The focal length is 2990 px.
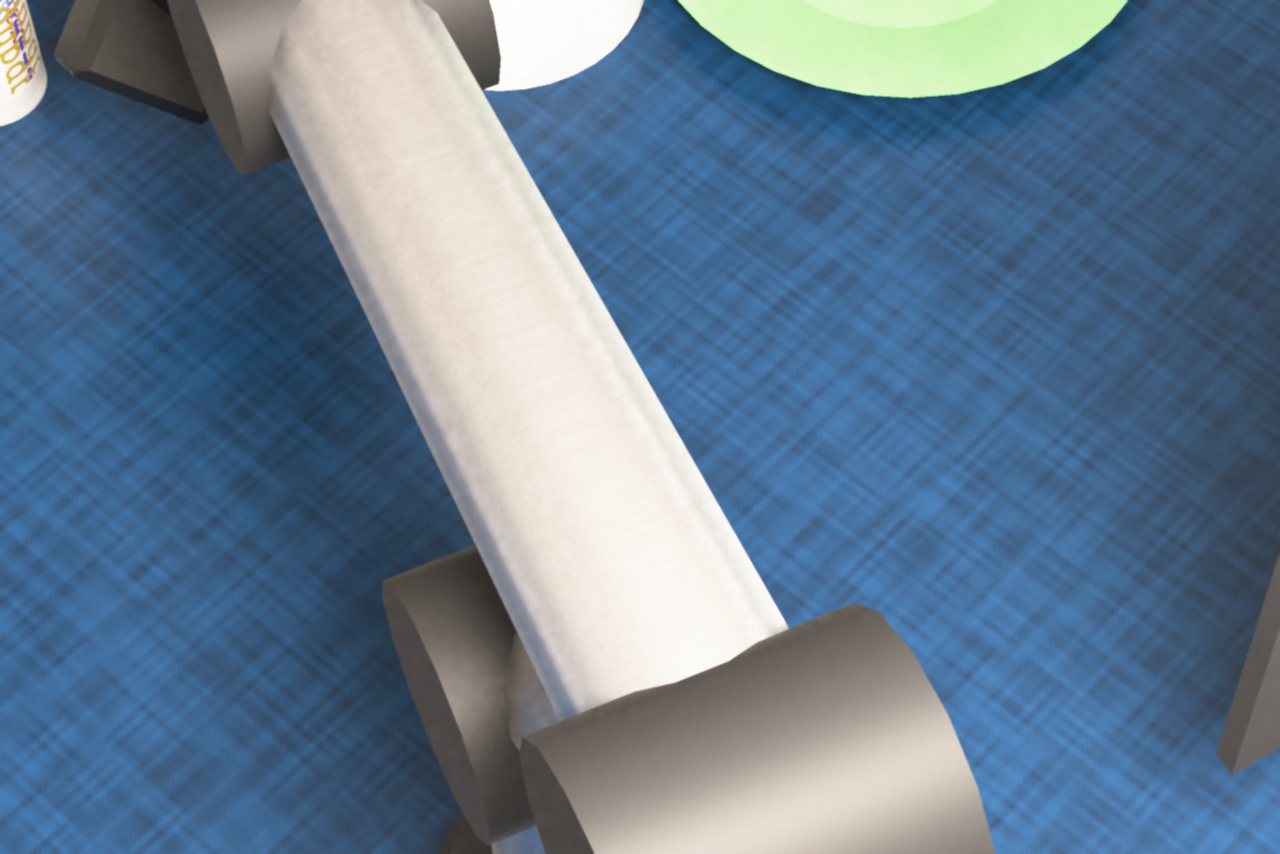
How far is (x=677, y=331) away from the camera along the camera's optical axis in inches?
43.83

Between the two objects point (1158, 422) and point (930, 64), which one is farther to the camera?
point (930, 64)

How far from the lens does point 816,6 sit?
1194mm

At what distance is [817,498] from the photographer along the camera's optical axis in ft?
3.52

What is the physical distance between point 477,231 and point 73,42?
0.30m

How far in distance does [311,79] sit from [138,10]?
195 mm

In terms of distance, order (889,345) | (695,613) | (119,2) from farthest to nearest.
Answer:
(889,345)
(119,2)
(695,613)

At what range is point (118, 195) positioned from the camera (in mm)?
1153

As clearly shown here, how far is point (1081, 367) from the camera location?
1.10 metres

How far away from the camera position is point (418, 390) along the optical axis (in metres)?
0.79

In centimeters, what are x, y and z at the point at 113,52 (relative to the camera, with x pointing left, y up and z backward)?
(18.3, 13.0, -104.0)

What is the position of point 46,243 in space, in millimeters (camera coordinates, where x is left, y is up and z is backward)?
(226, 70, -1141)

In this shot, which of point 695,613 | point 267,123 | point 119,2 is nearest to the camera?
point 695,613

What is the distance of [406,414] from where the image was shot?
3.593ft

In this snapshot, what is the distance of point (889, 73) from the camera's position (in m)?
1.16

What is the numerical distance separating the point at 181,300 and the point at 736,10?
0.812 ft

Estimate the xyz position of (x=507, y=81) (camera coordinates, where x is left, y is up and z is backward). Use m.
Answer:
(0.052, 0.136, -1.174)

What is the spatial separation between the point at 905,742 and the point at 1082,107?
56.2 centimetres

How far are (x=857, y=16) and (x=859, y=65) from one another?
0.111 feet

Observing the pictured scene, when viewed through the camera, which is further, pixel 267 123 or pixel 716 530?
pixel 267 123

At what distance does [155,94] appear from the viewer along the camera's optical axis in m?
1.05

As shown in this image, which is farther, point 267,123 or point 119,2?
point 119,2

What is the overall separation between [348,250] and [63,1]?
1.387 ft
